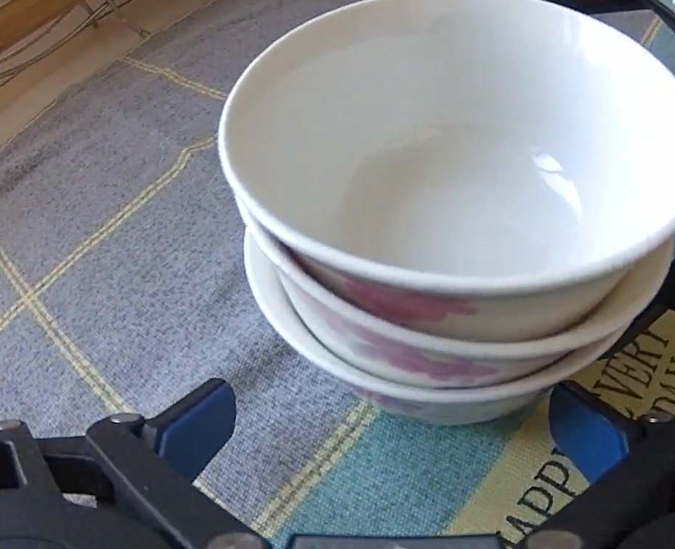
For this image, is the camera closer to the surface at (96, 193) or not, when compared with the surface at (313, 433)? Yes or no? No.
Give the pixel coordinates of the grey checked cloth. (72, 220)
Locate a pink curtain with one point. Not in this picture.
